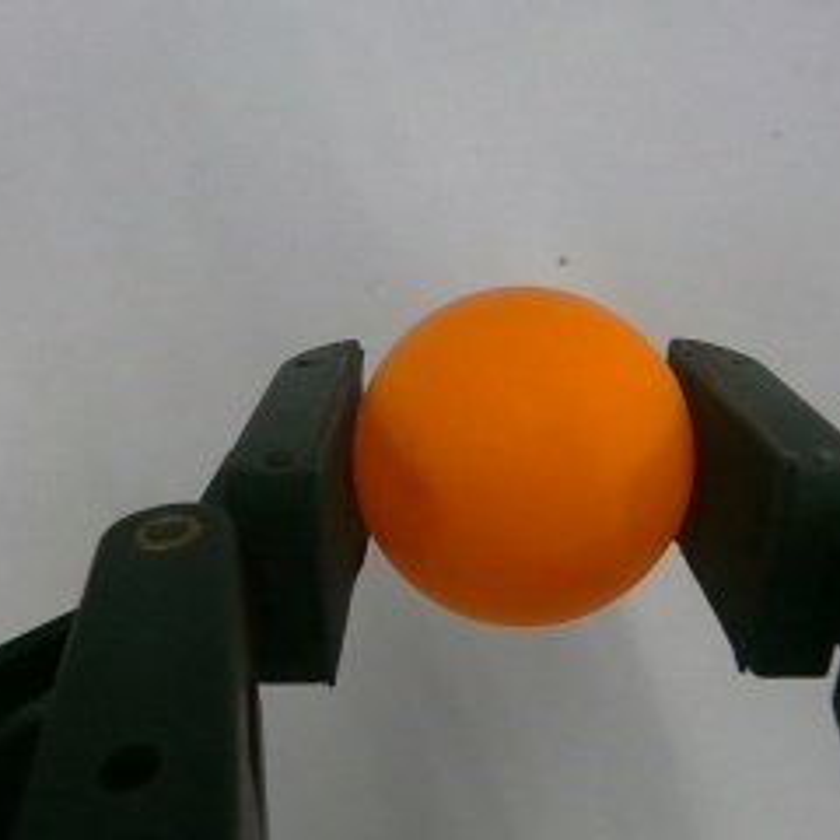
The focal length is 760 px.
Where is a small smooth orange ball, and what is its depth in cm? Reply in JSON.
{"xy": [519, 432], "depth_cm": 8.8}
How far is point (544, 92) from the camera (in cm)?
18.4
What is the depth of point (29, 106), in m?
0.195
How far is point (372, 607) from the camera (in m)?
0.181
